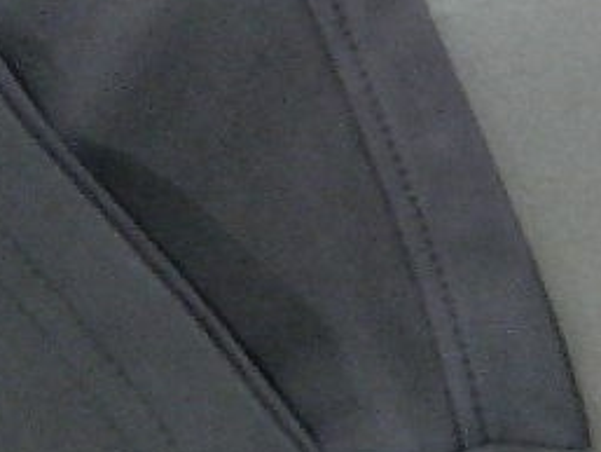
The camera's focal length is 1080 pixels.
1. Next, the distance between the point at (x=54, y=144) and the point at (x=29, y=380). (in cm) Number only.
3.7
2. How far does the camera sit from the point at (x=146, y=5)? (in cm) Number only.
16.7
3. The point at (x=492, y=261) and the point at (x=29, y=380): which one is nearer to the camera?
point at (x=492, y=261)
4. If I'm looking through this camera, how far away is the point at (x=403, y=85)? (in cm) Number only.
15.4
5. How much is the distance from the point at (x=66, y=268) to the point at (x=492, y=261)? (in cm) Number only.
6.6
